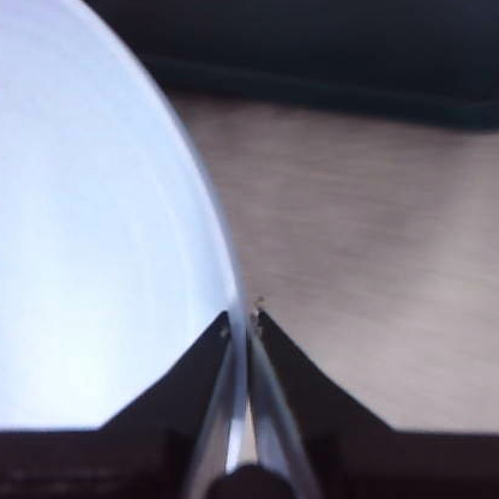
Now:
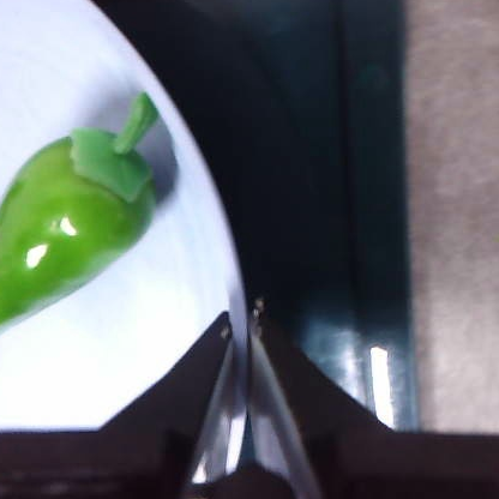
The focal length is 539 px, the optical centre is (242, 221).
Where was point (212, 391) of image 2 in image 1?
on the gripper
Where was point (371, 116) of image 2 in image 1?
out of view
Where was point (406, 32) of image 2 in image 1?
out of view
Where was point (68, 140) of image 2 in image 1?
out of view
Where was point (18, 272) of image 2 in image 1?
out of view
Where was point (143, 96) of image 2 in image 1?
out of view
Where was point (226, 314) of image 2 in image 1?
on the gripper
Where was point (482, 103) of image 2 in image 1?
out of view
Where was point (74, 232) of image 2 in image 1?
out of view
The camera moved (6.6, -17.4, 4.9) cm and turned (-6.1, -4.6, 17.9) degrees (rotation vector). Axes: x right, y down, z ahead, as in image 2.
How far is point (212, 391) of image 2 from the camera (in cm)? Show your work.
Match in image 1: it moves with the camera, so can't triangulate
Depth ~ 9.1 cm
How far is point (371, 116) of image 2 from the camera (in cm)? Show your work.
Match in image 1: out of view, so can't triangulate
Depth ~ 12.4 cm
